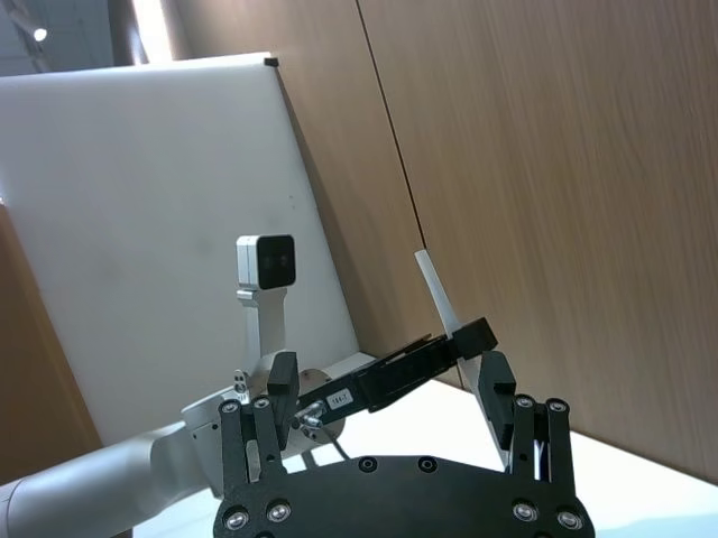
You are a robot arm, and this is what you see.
Looking at point <618, 168> and the white board at <169, 202>, the one further back is the white board at <169, 202>.
Of point <305, 405> and point <57, 50>, the one with the larger depth is point <57, 50>.
From where the picture was taken, point <80, 176> is about 78 centimetres away.
